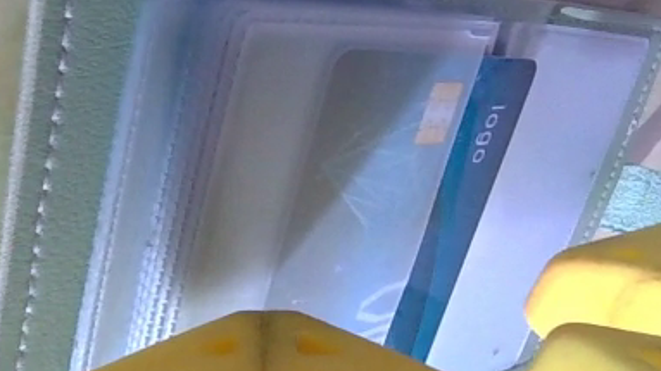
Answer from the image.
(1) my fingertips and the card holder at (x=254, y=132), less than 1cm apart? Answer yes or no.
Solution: No.
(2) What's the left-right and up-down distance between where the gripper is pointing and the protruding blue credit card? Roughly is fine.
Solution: Right: 4cm, up: 1cm.
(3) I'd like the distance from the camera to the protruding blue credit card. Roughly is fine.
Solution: 12cm.
